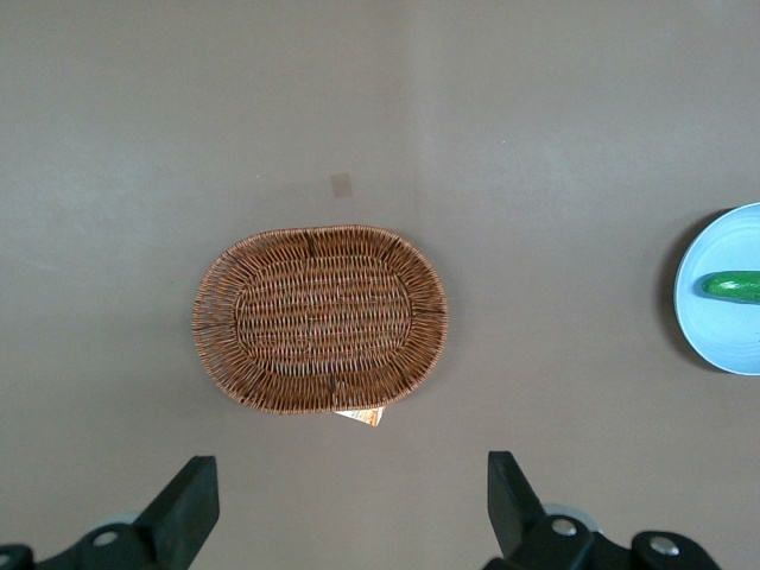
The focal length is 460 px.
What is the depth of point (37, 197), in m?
0.556
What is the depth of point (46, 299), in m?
0.570
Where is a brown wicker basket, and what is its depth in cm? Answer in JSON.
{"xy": [321, 318], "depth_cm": 57.5}
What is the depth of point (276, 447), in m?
0.601
